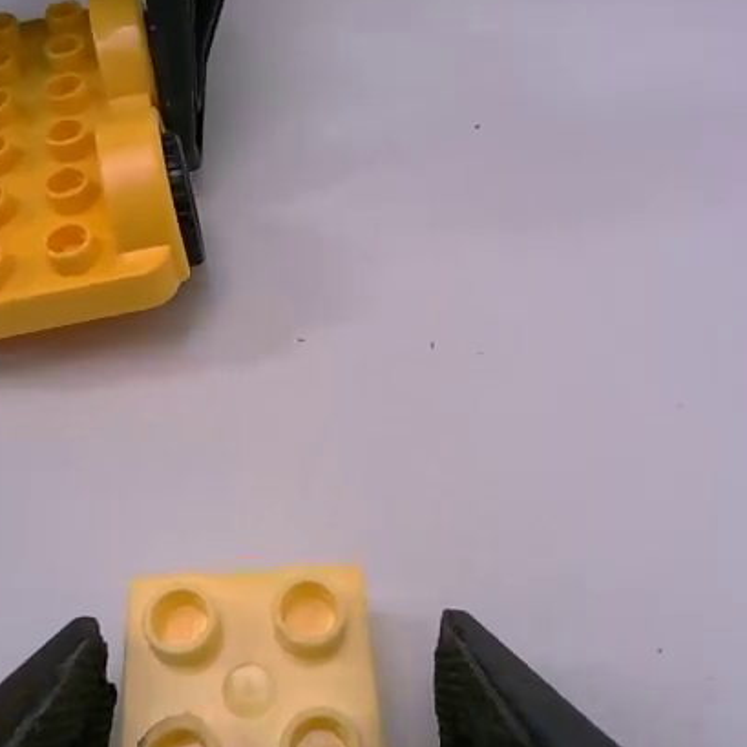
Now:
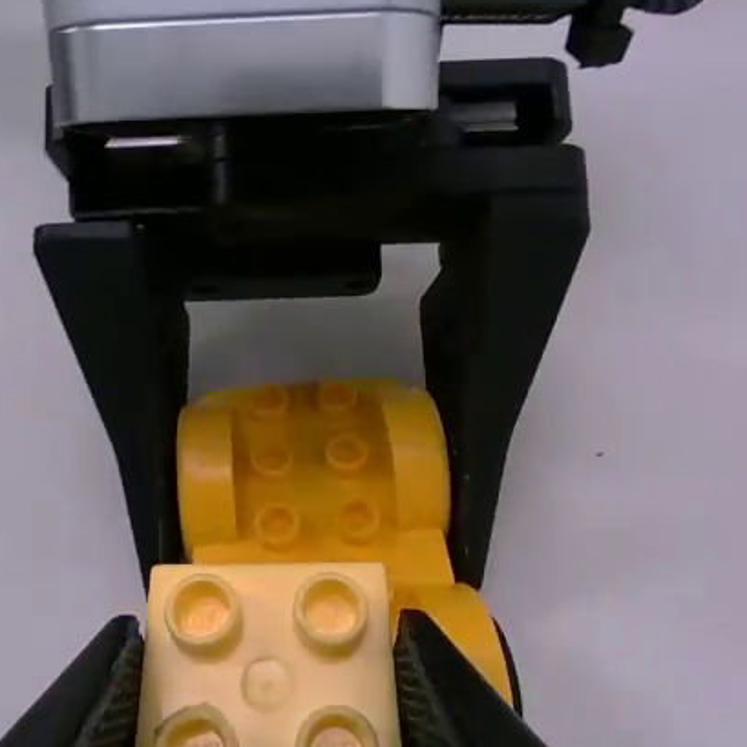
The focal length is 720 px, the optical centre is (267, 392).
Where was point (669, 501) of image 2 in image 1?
[539, 157]
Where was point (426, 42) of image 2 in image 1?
out of view
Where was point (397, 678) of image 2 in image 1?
on the gripper
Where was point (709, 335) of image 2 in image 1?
[574, 36]
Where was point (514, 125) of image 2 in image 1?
out of view
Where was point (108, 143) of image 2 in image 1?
out of view
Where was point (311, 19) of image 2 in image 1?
out of view
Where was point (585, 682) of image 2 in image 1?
[464, 293]
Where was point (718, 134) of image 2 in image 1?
out of view
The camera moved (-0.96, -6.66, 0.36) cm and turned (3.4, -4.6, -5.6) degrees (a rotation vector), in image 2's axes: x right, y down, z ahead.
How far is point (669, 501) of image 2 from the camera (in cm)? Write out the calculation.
Match in image 1: (539, 157)
Lens distortion: small
Corrected for the turn = (539, 157) rotated by (-3.4, 4.6, 5.6) degrees = (622, 227)
Shift in y = 227 − 501 = -274 px
Pixels from centre = 227 − 392 = -165 px
Depth = (focal length × move down − pixels from centre × move ahead) ÷ shift = (720 × (-6.66) − (-165) × 0.36) ÷ (-274) = (-4795.2 − (-59.4)) ÷ (-274) = -4735.8 ÷ (-274) = 17.3 cm
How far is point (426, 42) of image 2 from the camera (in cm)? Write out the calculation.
Match in image 1: out of view, so can't triangulate
Depth by eye ≈ 7.6 cm
